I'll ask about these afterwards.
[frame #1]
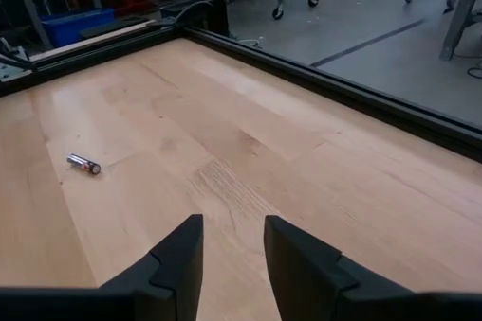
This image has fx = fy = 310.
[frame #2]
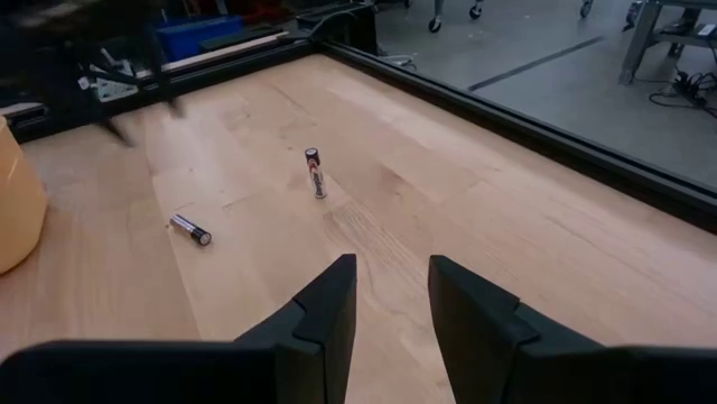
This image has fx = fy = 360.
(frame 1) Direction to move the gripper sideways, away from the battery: right.
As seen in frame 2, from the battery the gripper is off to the right.
